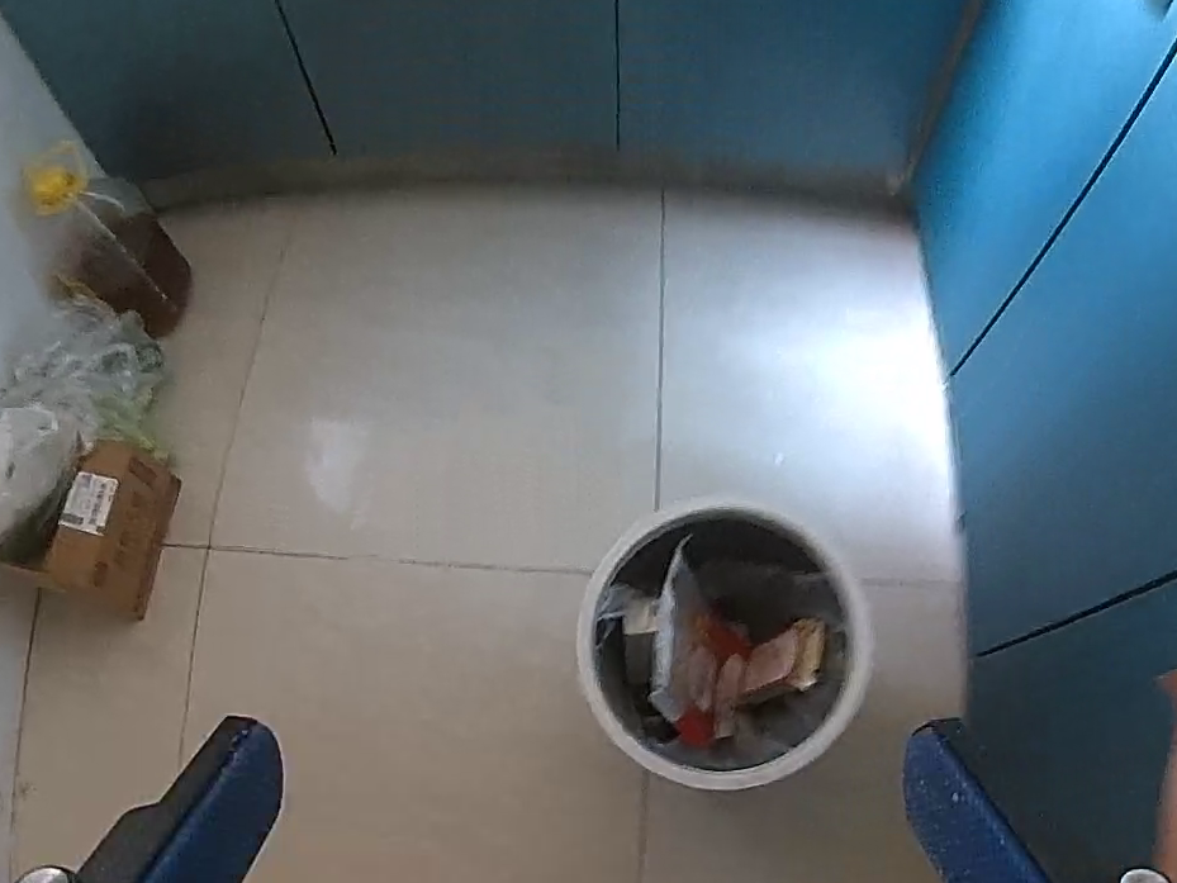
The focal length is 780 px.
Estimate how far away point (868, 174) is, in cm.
101.0
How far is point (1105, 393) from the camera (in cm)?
52.1
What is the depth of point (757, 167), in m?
1.029
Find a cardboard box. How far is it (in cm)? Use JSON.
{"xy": [107, 544], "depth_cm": 82.5}
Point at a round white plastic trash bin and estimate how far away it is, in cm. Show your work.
Location: (648, 544)
Endpoints: (604, 558), (840, 735)
Size in pixels = √((840 - 604)² + (735 - 558)²) = 295 px
Real size ≈ 25.0 cm
Distance from the camera = focal length × real size / size in pixels = 780 × 25.0 / 295 = 66.1 cm
